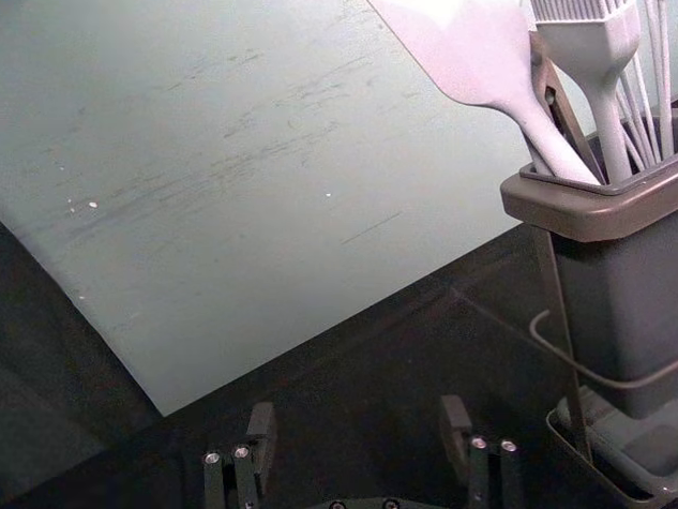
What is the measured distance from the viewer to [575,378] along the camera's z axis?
0.20m

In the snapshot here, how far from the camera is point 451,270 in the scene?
43.2cm

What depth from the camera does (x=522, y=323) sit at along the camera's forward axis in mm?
342

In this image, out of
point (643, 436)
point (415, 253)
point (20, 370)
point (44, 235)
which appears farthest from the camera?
point (415, 253)

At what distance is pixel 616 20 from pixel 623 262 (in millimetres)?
80

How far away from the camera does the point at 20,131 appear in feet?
1.80

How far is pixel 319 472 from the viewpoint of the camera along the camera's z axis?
0.971 feet

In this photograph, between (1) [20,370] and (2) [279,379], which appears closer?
(2) [279,379]

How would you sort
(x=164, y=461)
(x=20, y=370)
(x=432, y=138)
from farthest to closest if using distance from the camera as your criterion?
(x=432, y=138) → (x=20, y=370) → (x=164, y=461)

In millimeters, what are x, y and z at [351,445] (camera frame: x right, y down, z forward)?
(9, 138, 308)

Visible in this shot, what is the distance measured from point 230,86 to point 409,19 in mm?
528

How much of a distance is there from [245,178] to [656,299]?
579 mm

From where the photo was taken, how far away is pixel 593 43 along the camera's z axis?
0.13 m

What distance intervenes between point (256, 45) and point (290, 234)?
0.29m

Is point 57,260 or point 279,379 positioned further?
point 57,260

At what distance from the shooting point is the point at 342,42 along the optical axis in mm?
637

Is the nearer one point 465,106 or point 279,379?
point 279,379

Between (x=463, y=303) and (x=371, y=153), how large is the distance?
39.0 centimetres

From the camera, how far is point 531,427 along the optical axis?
0.890 ft

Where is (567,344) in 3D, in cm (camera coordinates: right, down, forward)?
(10.7, 4.2, 19.7)

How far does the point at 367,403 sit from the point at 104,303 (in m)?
0.50

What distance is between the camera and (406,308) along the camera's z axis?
410 millimetres

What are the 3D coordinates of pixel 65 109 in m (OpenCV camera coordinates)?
(-0.364, -0.193, 0.557)
